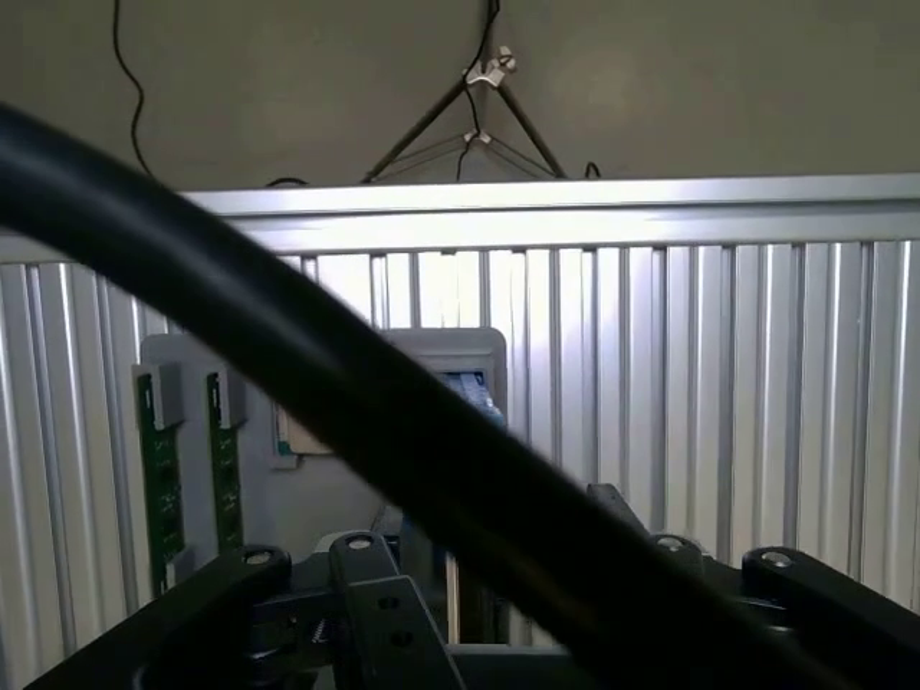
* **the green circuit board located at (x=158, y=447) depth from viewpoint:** 300 millimetres
